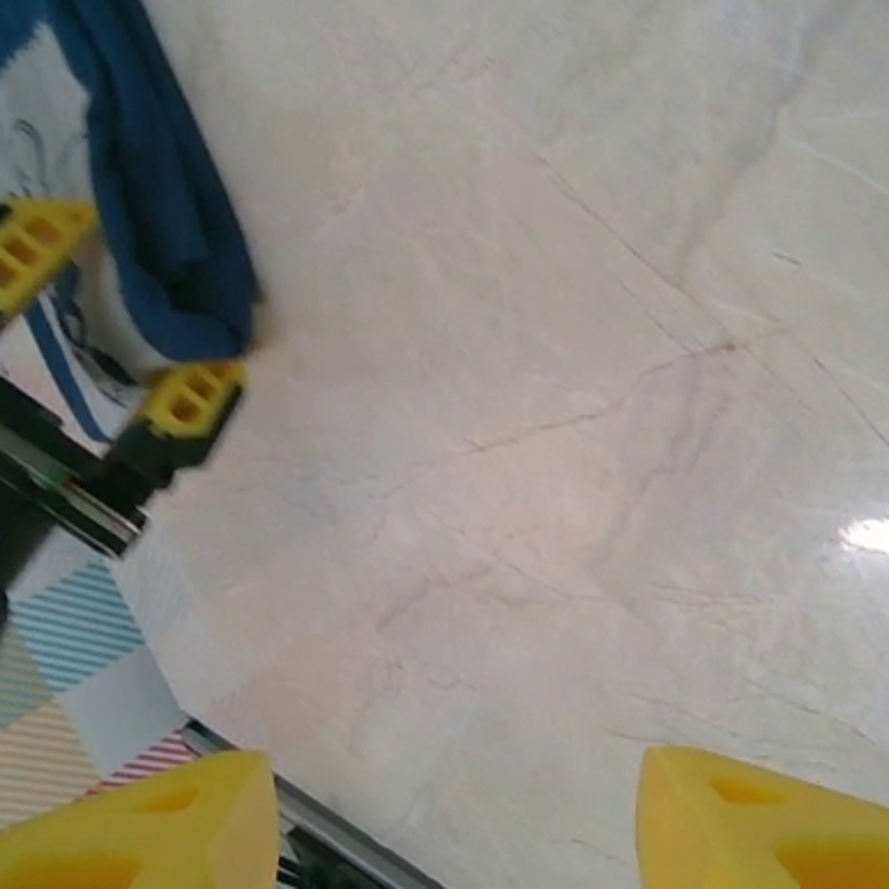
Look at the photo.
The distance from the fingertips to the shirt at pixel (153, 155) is 10.2 inches.
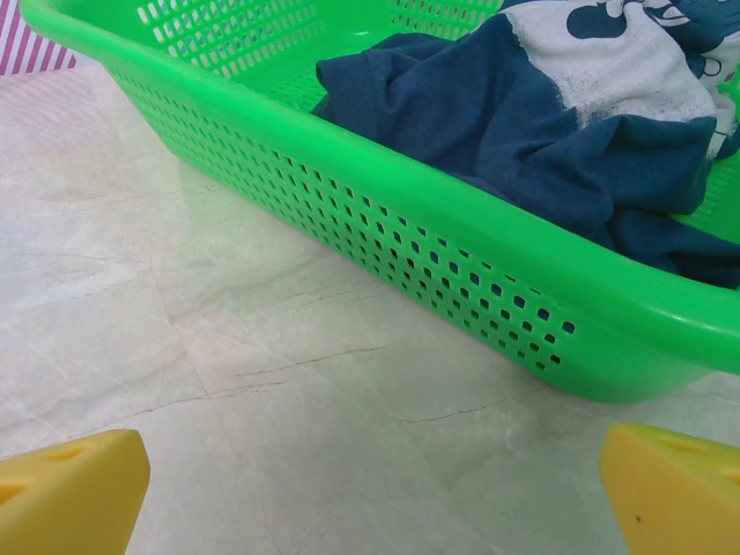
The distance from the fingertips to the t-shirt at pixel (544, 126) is 5.8 inches.
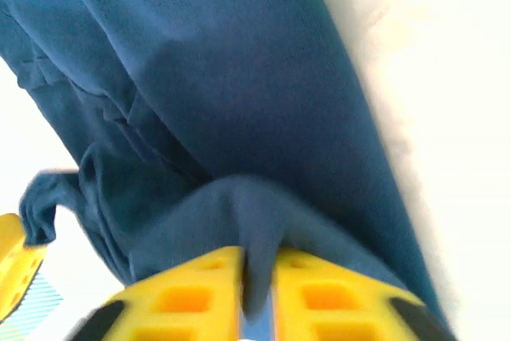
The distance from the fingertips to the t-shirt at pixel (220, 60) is 2.6 inches.
